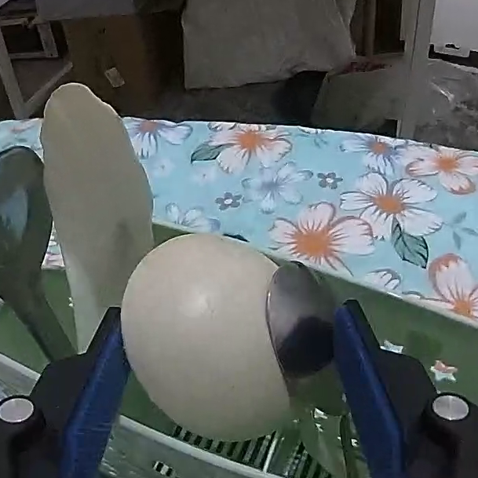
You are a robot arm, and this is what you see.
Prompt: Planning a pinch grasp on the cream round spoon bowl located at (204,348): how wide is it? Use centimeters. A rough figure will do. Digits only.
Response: 3

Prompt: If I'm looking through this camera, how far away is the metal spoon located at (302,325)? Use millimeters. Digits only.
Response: 108

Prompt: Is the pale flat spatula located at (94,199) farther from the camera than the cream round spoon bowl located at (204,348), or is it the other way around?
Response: pale flat spatula

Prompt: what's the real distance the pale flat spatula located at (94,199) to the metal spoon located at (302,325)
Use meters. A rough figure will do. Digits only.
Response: 0.09

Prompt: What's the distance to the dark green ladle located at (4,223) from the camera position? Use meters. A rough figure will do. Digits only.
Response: 0.16

